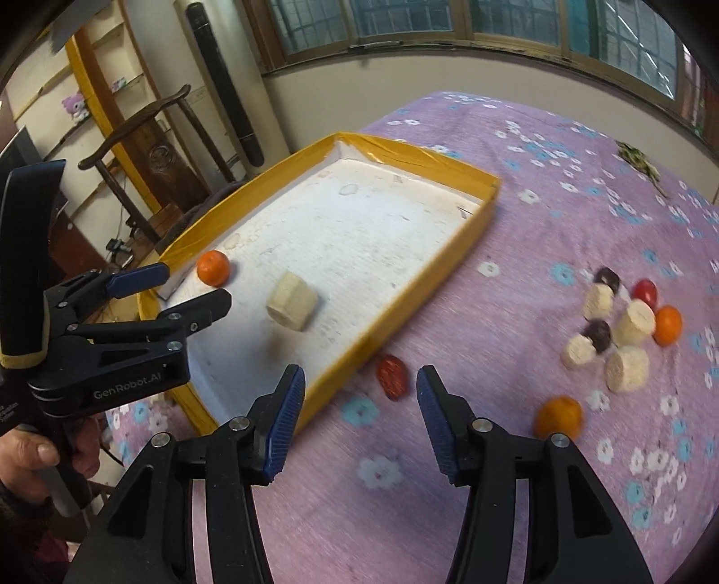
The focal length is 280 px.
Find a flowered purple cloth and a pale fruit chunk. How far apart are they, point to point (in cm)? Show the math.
Flowered purple cloth: at (360, 503), depth: about 13.0 cm
Pale fruit chunk: at (293, 301), depth: about 19.2 cm
Difference in the image plane: about 12.8 cm
Depth difference = 19.2 - 13.0 = 6.2 cm
Total distance = sqrt(difference in the image plane^2 + depth difference^2) = sqrt(12.8^2 + 6.2^2) = 14.2 cm
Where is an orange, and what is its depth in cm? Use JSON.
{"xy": [213, 264], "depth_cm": 23.3}
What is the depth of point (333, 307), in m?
0.214
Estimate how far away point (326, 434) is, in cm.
16.0
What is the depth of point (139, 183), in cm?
127.3
